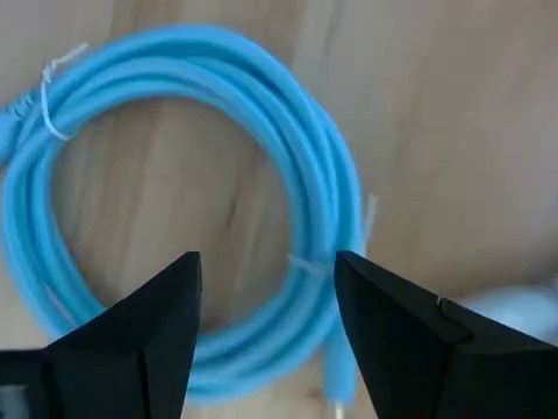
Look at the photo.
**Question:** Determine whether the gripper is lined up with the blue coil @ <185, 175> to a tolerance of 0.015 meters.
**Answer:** no

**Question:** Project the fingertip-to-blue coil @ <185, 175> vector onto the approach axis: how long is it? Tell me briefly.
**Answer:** Approx. 0.046 meters.

